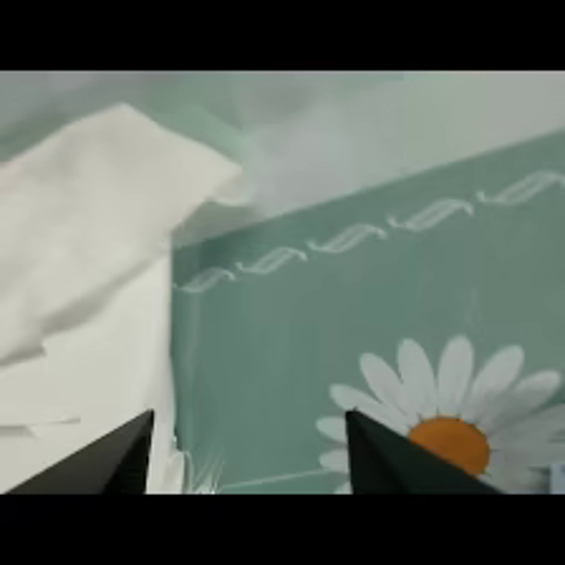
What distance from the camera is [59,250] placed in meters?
0.303

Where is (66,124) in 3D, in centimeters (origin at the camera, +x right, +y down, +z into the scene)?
(-8.6, -9.2, 28.0)

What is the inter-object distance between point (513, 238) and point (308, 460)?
0.465 feet

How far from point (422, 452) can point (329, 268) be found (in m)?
0.122

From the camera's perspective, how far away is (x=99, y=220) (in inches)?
11.48

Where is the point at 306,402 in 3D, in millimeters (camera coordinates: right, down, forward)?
(30, 43, 283)

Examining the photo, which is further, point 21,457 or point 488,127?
point 21,457

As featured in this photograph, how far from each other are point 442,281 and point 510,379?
5.3 cm

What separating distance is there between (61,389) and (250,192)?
0.159 m

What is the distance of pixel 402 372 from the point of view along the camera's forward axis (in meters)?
0.265

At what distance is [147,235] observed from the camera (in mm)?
287

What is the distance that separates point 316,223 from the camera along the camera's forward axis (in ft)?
0.854

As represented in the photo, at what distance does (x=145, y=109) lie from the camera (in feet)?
0.878

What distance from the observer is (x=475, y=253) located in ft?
0.795

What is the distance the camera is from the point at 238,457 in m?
0.306

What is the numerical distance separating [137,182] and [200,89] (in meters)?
0.053

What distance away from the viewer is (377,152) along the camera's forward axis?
245 mm

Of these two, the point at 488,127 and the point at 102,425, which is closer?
the point at 488,127

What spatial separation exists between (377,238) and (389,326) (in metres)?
0.040

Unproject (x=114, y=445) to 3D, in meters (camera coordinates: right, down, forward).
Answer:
(-0.036, 0.037, 0.162)
